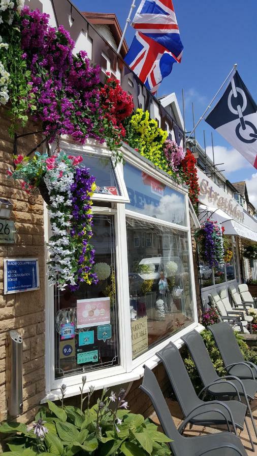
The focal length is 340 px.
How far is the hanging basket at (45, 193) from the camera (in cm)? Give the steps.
Endpoints: (40, 179), (48, 205)
Physical span: about 20.6 cm
Span in pixels = sqrt((48 - 40)^2 + (205 - 179)^2) = 27 px
Depth = focal length * physical span / span in pixels = 340 * 20.6 / 27 = 259.4 cm
